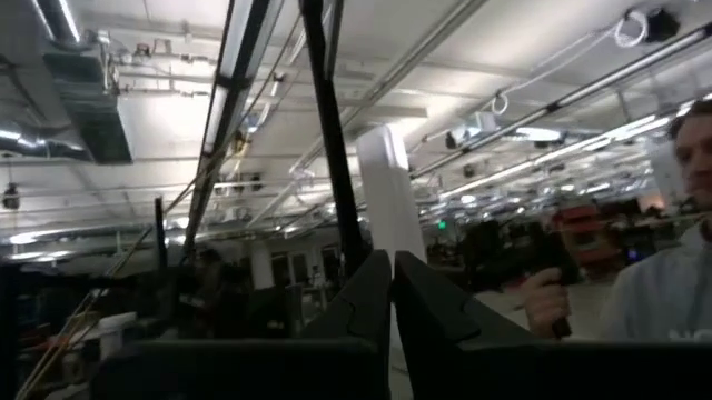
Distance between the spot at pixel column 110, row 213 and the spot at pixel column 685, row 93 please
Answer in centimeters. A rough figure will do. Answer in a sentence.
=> The vector from the spot at pixel column 110, row 213 to the spot at pixel column 685, row 93 has a length of 635 centimeters.
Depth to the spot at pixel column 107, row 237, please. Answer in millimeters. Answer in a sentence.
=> From where the picture was taken, the spot at pixel column 107, row 237 is about 4235 millimeters away.
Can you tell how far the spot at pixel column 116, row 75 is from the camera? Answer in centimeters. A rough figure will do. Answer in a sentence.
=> The depth of the spot at pixel column 116, row 75 is 229 centimeters.
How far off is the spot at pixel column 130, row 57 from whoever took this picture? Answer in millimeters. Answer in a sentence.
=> Seen from the camera, the spot at pixel column 130, row 57 lies at a depth of 2292 millimeters.
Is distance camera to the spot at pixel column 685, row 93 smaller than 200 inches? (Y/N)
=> Y
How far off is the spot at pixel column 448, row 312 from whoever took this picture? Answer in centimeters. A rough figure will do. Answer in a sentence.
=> The spot at pixel column 448, row 312 is at a depth of 7 centimeters.
